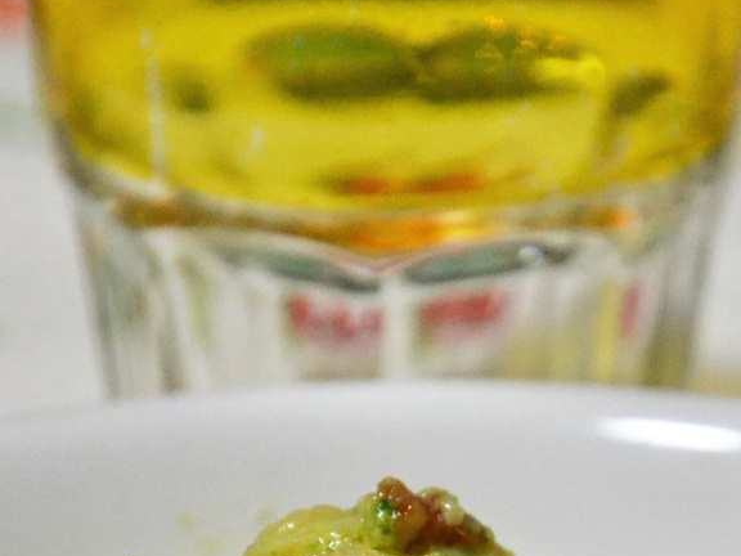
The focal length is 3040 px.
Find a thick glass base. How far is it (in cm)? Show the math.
Position in the image: (402, 301)
Edge pixels: (95, 305), (697, 287)
Size in the image = sqrt((697 - 95)**2 + (305 - 287)**2) = 602 px
True size ~ 6.9 cm
Distance = focal length * true size / size in the image = 3040 * 6.9 / 602 = 34.8 cm
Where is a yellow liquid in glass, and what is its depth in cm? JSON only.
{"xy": [393, 31], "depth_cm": 32.4}
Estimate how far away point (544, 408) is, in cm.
29.3
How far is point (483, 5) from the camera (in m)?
0.324
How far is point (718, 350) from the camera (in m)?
0.398
